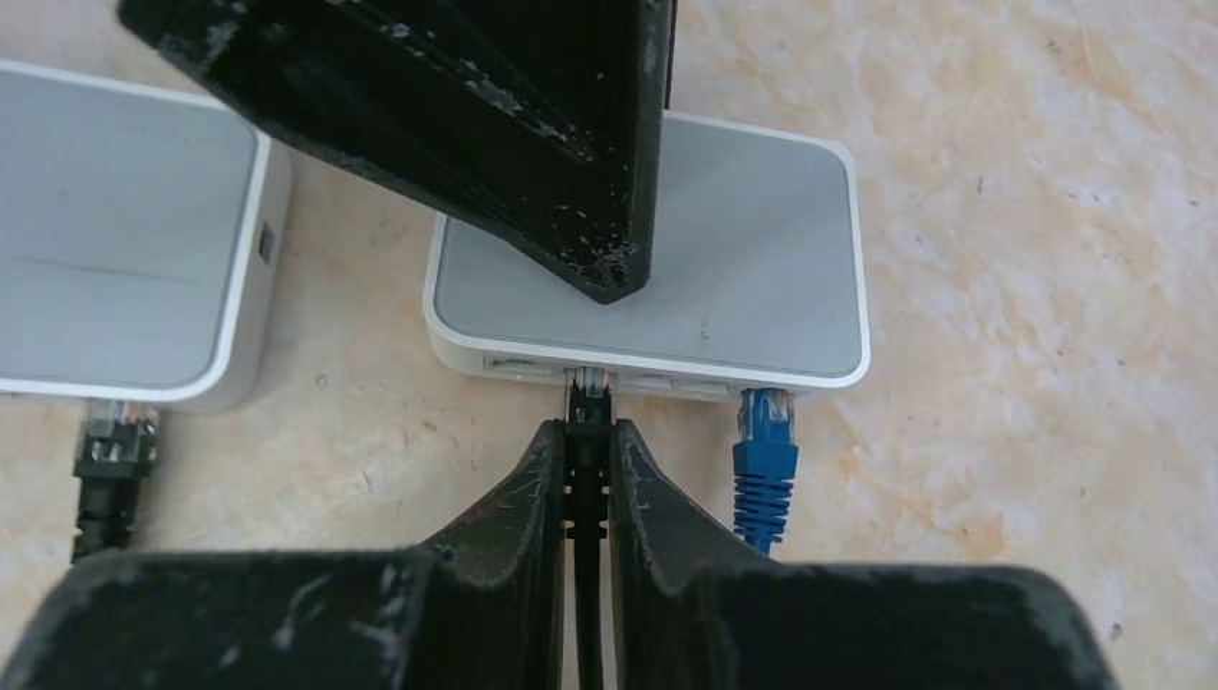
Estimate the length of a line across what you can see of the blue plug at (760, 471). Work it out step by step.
True size: about 1.4 cm
Edge pixels: (734, 471), (795, 471)
Apparent size = 795 - 734 = 61 px
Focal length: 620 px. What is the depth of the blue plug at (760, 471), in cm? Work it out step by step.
Distance from the camera = focal length * true size / apparent size = 620 * 1.4 / 61 = 14.2 cm
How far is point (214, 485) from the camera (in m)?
0.142
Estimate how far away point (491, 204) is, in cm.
10.6
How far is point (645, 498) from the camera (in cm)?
9.7
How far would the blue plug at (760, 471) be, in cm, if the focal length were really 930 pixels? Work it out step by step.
Distance from the camera = focal length * true size / apparent size = 930 * 1.4 / 61 = 21.3 cm
